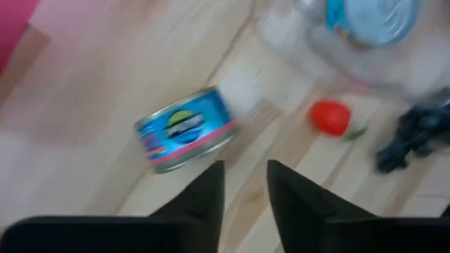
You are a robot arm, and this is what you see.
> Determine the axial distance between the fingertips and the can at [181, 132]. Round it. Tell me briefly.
Around 6 cm to go.
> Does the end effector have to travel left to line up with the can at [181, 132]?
Yes.
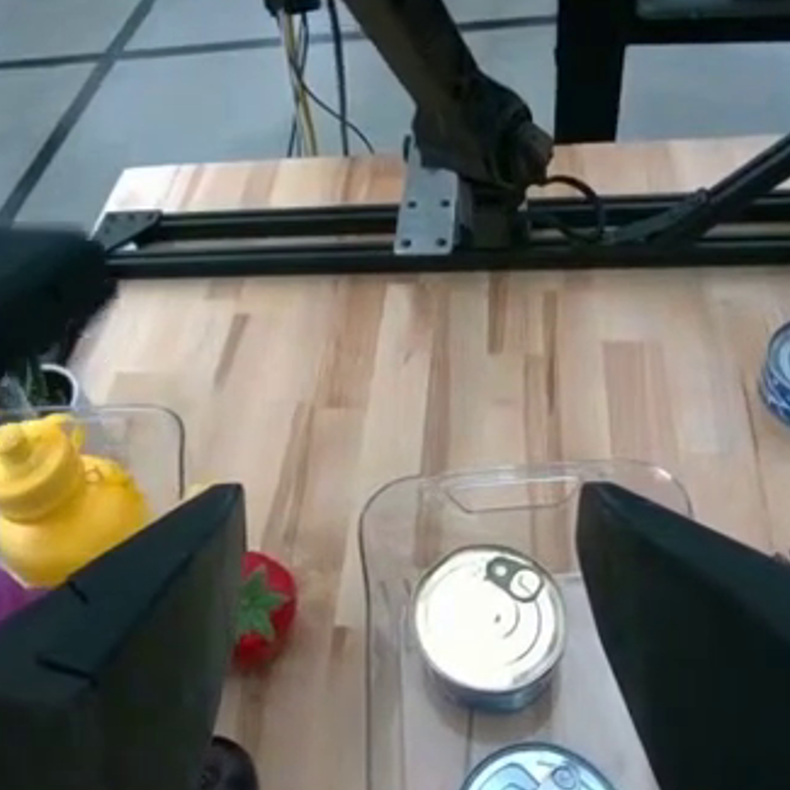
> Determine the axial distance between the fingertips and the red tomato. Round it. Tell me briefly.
Around 28 cm to go.
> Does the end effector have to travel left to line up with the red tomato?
Yes.
